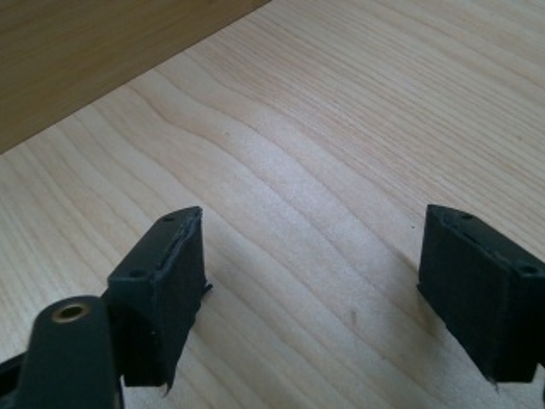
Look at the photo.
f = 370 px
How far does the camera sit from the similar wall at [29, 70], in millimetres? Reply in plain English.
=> Seen from the camera, the similar wall at [29, 70] lies at a depth of 121mm.
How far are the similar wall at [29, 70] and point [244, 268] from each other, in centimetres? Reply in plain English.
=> distance from the similar wall at [29, 70] to point [244, 268] is roughly 9.5cm
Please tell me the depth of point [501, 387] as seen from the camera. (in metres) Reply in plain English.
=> Relative to the camera, point [501, 387] sits at a depth of 0.084m.
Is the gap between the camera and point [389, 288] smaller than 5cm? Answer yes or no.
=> No
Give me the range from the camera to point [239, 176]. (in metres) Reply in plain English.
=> The depth of point [239, 176] is 0.124m.
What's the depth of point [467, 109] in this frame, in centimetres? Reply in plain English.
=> The range from the camera to point [467, 109] is 13.8cm.
